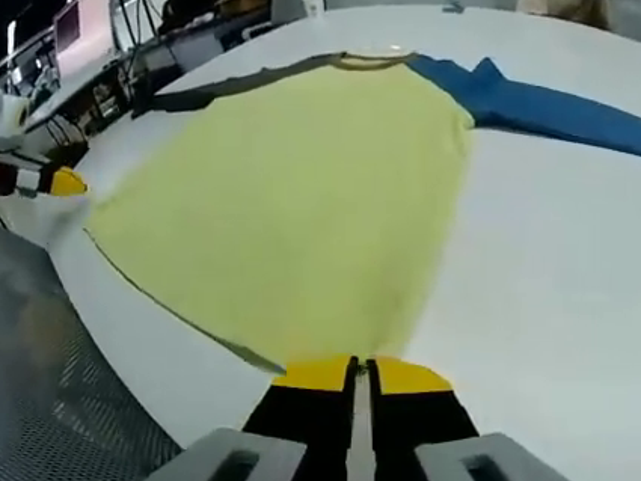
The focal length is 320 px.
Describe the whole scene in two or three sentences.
A yellow shirt with a blue sleeve on the right and a dark sleeve on the left lies spread out on a white table. A gripper with yellow-and-black fingers is at its bottom hem, and another yellow-tipped gripper is visible at the left. Dark mesh fills the lower left corner, and cluttered equipment stands in the background.

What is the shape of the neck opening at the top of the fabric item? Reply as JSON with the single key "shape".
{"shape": "rounded"}

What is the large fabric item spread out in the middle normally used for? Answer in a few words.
Wearing on the upper body

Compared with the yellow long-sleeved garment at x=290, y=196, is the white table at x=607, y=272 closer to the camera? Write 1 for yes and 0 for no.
1

